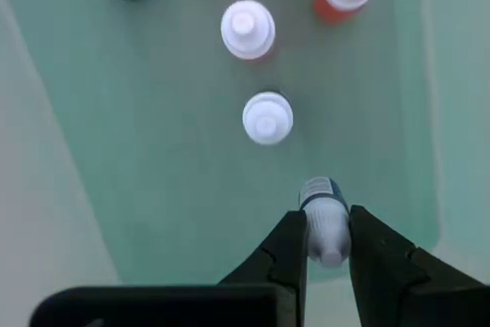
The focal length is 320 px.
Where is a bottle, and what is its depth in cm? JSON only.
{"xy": [323, 203], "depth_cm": 9.7}
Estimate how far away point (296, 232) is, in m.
0.08
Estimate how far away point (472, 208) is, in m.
0.16
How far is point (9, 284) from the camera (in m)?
0.16
